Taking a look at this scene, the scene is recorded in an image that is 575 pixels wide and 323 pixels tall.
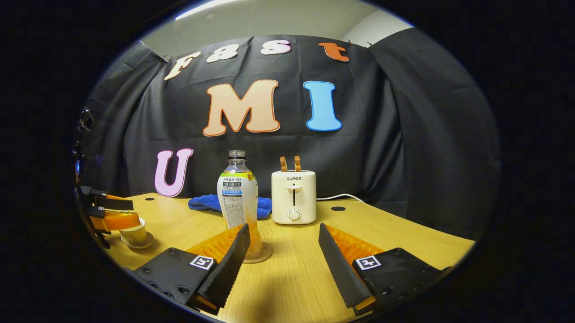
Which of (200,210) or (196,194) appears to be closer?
(200,210)

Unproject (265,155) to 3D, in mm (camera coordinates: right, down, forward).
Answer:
(-103, -51, 663)

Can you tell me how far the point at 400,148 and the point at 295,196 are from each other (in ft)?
2.257

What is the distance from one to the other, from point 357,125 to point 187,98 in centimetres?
96.1

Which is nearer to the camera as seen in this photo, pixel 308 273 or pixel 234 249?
pixel 234 249

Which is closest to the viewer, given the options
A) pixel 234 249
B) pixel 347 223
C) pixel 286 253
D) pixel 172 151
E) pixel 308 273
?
pixel 234 249

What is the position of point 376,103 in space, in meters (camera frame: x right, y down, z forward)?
(0.504, -0.400, 0.645)

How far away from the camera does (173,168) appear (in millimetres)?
627

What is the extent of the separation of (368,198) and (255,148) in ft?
2.066

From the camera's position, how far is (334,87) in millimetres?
656

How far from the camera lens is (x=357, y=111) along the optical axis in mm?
648

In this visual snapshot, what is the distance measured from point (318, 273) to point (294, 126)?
0.644 m

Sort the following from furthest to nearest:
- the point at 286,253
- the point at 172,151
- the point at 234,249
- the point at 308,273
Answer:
the point at 172,151
the point at 286,253
the point at 308,273
the point at 234,249

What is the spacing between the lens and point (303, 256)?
0.234 metres

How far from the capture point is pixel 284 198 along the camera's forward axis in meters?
0.394

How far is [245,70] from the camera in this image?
648 mm

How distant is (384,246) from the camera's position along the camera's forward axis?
0.218 m

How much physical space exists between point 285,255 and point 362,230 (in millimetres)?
221

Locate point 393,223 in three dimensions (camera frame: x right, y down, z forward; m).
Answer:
(0.318, 0.198, 0.316)

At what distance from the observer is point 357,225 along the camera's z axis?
0.353m

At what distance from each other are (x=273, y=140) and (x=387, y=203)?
69.8 centimetres

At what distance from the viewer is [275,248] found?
0.269 metres

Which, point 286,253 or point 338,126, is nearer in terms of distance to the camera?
point 286,253
